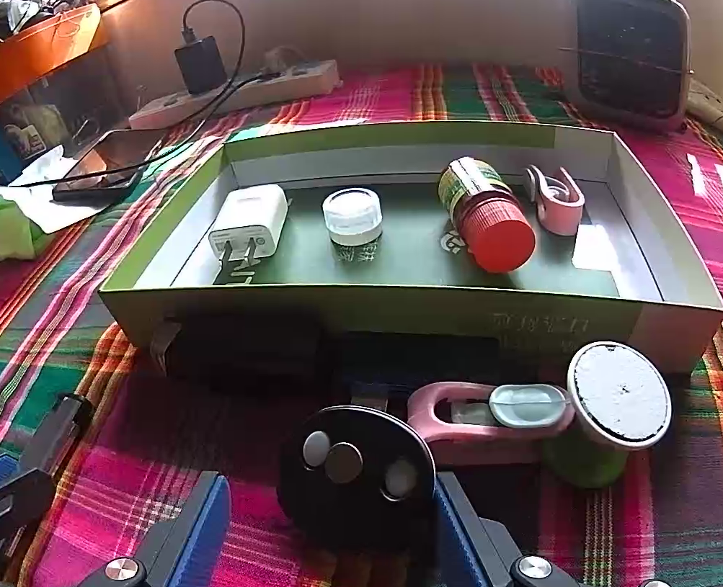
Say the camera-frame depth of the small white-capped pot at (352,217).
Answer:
I'd estimate 20.6cm.
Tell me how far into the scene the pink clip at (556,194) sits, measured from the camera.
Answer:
Depth: 20.5cm.
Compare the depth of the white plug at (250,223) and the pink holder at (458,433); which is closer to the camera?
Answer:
It looks like the pink holder is nearer.
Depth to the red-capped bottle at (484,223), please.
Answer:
17.4cm.
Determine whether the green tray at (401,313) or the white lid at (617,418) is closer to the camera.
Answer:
The white lid sits closer.
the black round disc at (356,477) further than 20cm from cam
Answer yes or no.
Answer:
no
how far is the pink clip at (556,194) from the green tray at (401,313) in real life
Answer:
I'd say 11.9cm.
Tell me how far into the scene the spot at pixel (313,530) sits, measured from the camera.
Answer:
Roughly 11.0cm.
